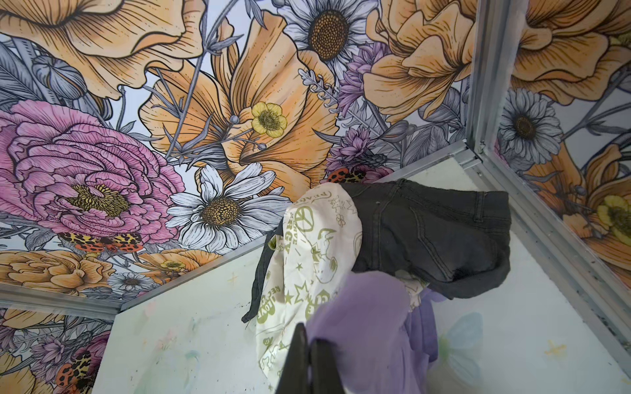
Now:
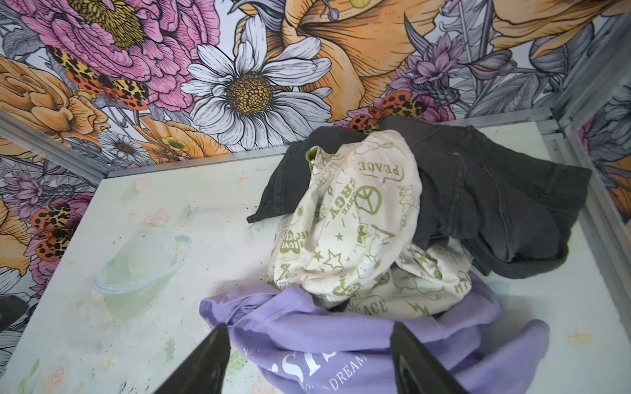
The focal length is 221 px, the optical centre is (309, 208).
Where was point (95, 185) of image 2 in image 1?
[110, 322]
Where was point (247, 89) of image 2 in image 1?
[217, 208]
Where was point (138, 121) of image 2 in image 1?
[137, 258]
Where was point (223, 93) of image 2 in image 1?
[199, 217]
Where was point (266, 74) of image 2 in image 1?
[228, 195]
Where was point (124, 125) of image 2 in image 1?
[127, 265]
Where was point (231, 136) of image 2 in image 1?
[217, 244]
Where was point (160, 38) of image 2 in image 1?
[141, 201]
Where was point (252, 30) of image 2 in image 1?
[207, 174]
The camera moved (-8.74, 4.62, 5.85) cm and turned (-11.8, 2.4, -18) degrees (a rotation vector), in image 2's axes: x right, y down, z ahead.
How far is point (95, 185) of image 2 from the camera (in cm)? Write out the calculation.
Match in image 1: (110, 322)
Lens distortion: small, but non-square pixels can throw off triangulation
Estimated depth: about 72.5 cm
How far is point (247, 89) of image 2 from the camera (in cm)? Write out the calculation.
Match in image 1: (217, 208)
Lens distortion: small, but non-square pixels can throw off triangulation
Estimated depth: about 42.7 cm
